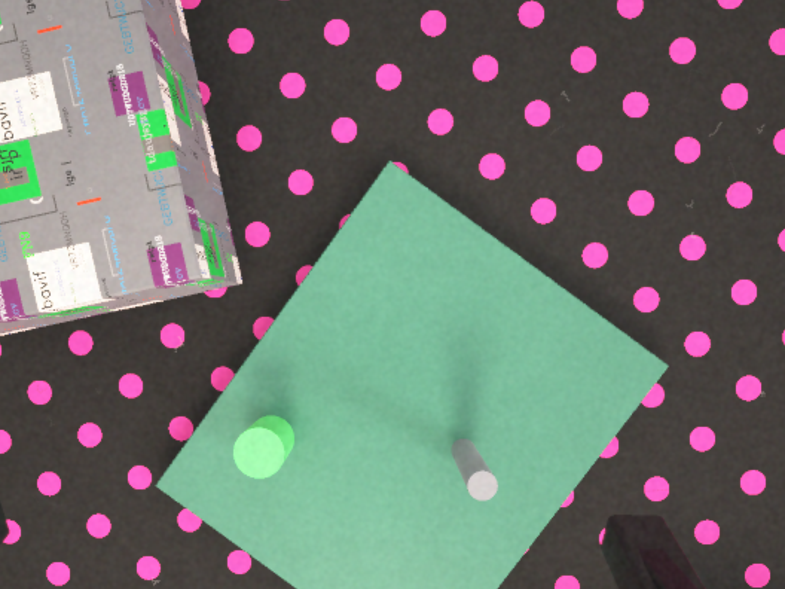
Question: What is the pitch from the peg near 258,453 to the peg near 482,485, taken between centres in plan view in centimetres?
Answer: around 7 centimeters

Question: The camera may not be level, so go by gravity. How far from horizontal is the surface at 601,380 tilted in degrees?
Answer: around 0 deg

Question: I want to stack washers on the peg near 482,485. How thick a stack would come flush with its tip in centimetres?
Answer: around 4 centimeters

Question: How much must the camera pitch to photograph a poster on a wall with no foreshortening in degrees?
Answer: around 89 deg

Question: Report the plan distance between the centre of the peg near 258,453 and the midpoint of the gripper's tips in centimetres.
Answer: around 3 centimeters

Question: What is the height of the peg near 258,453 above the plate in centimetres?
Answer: around 2 centimeters

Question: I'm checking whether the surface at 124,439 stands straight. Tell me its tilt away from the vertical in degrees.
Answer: around 90 deg

